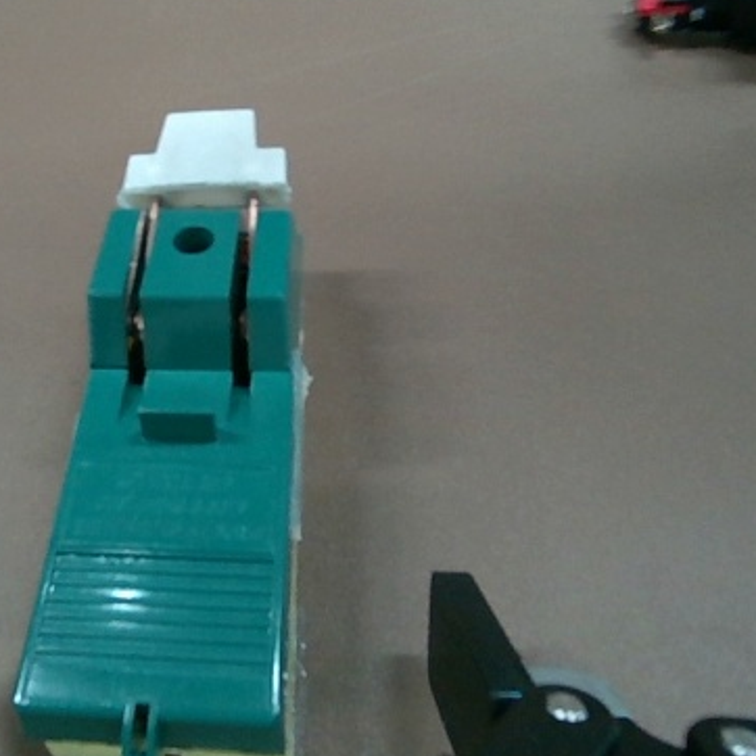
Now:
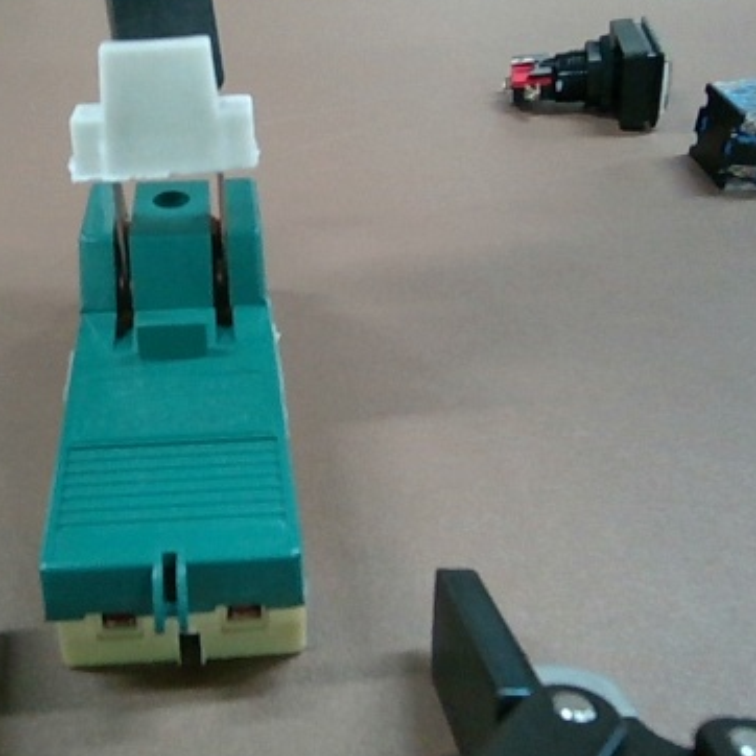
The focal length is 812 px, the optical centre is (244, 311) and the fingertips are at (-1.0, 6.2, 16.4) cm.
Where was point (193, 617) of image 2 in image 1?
[171, 747]
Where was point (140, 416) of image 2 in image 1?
[135, 518]
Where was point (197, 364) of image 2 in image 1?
[203, 452]
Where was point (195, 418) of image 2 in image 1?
[191, 527]
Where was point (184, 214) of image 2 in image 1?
[206, 262]
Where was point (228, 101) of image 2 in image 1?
[264, 152]
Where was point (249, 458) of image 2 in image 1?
[241, 585]
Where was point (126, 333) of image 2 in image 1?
[136, 392]
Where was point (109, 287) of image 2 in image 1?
[121, 341]
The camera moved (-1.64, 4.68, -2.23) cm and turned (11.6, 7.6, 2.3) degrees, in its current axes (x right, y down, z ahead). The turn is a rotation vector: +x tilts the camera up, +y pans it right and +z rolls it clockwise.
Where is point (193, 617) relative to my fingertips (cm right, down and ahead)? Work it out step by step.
Match in image 1: (171, 747)
Lens distortion: small
Without the rotation = (171, 747) rotated by (-11.6, -7.6, -2.3) degrees = (65, 1007)
Disparity in y = 1007 − 617 = 390 px
Pixels from centre = 1007 − 311 = 696 px
Depth = (focal length × move down − pixels from centre × move ahead) ÷ disparity = (812 × 4.68 − 696 × (-2.23)) ÷ 390 = (3800.16 − (-1552.08)) ÷ 390 = 5352.24 ÷ 390 = 13.7 cm
Right of the camera = (x − centre x) × depth ÷ focal length = (193 − 244) × 13.7 ÷ 812 = -0.9 cm
Down from the camera = (y − centre y) × depth ÷ focal length = (617 − 311) × 13.7 ÷ 812 = 5.2 cm
From the fingertips = (right, down, depth) − fingertips = (-0.9, 5.2, 13.7) − (-1.0, 6.2, 16.4) = (0.1, -1.0, -2.7) cm
Between the fingers? maybe
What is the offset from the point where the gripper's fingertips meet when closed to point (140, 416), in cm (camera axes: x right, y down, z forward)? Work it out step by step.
Match in image 1: (135, 518)
Lens distortion: small
Without the rotation = (135, 518) rotated by (-11.6, -7.6, -2.3) degrees = (22, 722)
Disparity in y = 722 − 416 = 306 px
Pixels from centre = 722 − 311 = 411 px
Depth = (focal length × move down − pixels from centre × move ahead) ÷ disparity = (812 × 4.68 − 411 × (-2.23)) ÷ 306 = (3800.16 − (-916.53)) ÷ 306 = 4716.69 ÷ 306 = 15.4 cm
Right of the camera = (x − centre x) × depth ÷ focal length = (140 − 244) × 15.4 ÷ 812 = -2.0 cm
Down from the camera = (y − centre y) × depth ÷ focal length = (416 − 311) × 15.4 ÷ 812 = 2.0 cm
From the fingertips = (right, down, depth) − fingertips = (-2.0, 2.0, 15.4) − (-1.0, 6.2, 16.4) = (-1.0, -4.2, -1.0) cm
Between the fingers? no
